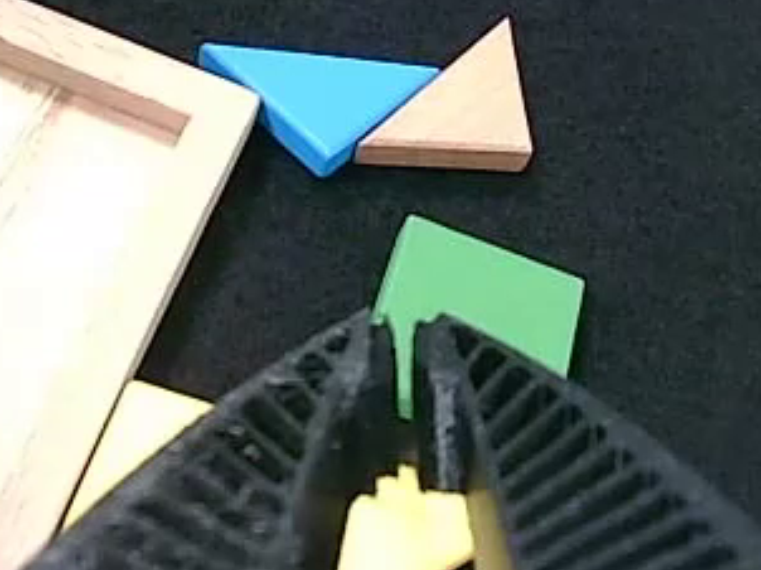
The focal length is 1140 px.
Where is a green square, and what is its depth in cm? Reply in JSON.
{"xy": [490, 296], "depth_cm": 19.6}
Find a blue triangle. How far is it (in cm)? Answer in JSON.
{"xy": [323, 97], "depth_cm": 20.9}
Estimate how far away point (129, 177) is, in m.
0.198
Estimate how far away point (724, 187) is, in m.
0.234
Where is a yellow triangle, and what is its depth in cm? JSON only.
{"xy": [376, 553], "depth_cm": 17.7}
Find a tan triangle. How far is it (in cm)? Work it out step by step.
Position in the image: (467, 112)
Endpoints: (427, 87), (502, 172)
Span in the image = √((502 − 427)² + (172 − 87)²) = 113 px
True span ≈ 2.2 cm
Depth = focal length × true span / span in the image = 1140 × 2.2 / 113 = 22.2 cm
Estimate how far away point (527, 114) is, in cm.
22.9
